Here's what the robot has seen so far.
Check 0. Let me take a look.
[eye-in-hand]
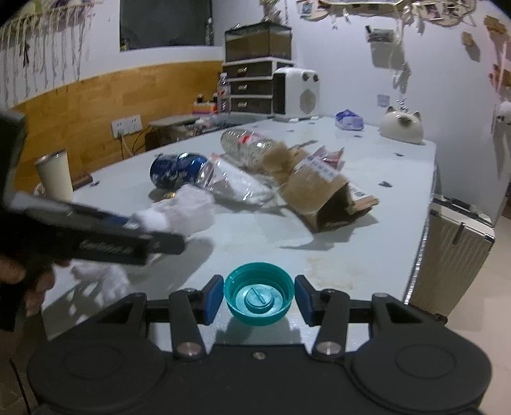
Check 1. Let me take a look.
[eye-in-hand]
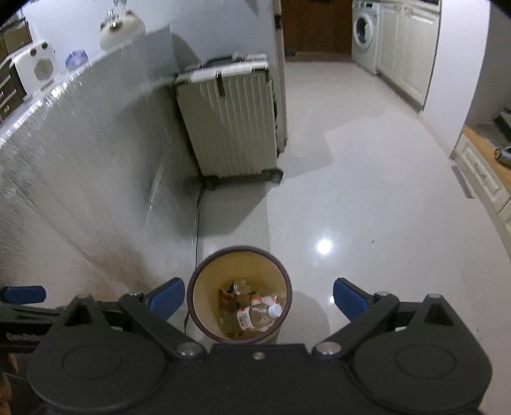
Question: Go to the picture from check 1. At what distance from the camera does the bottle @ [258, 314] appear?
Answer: 56.1 cm

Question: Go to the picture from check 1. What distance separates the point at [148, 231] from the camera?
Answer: 53.7 cm

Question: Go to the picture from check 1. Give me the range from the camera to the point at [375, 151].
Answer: 114.9 cm

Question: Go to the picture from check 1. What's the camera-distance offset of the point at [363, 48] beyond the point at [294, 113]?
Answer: 35.7 cm

